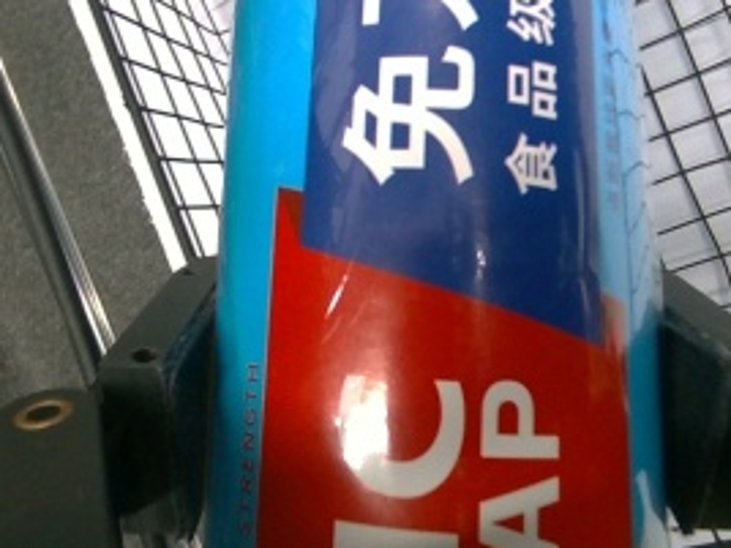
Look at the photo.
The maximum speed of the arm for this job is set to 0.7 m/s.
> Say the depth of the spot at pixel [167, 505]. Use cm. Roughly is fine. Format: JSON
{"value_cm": 7}
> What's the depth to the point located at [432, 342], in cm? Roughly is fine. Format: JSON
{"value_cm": 6}
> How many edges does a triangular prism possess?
Nine edges
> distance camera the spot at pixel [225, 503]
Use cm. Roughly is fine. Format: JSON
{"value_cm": 7}
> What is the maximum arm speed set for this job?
0.7 m/s
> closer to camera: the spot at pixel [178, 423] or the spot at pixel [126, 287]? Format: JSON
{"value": "spot at pixel [178, 423]"}
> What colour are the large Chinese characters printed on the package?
The large Chinese characters are white.
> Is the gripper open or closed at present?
The gripper appears to be open, with its dark jaws set apart on either side of the package.
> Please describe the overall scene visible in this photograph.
A glossy packaged item with a light blue, dark blue and red surface fills the centre of the view, with dark gripper parts on either side of it. Behind it are black wire grids with white areas showing through. A grey floor-like surface and a shiny metal bar are visible on the left.
